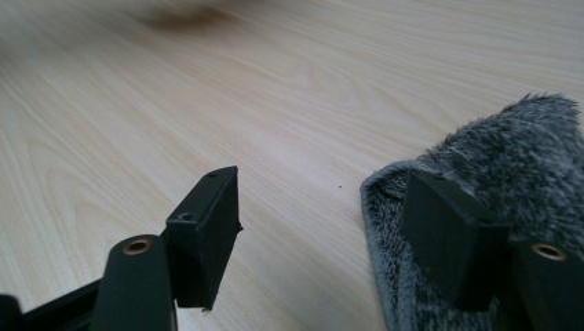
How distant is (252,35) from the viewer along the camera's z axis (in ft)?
0.920

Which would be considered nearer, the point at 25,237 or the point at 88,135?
the point at 25,237

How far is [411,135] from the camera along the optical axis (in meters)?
0.182

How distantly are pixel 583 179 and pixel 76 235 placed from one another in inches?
8.80

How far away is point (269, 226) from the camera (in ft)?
0.496

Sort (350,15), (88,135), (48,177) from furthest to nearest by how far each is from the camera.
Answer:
1. (350,15)
2. (88,135)
3. (48,177)

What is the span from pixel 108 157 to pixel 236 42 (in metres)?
0.152

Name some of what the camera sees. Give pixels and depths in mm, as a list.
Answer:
- fuzzy grey cloth [497, 181]: 123 mm

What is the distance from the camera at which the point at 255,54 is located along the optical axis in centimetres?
25.7

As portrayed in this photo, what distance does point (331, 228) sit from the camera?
147 mm

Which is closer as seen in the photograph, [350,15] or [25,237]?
[25,237]

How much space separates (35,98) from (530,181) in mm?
333

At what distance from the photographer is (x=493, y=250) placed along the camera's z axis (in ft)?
0.213

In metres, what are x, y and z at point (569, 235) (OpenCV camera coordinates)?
(0.090, 0.023, 0.097)

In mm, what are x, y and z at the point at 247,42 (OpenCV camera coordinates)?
(-40, -112, 273)

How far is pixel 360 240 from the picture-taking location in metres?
0.142

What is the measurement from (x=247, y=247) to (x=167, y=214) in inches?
1.96

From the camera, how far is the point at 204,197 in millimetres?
78
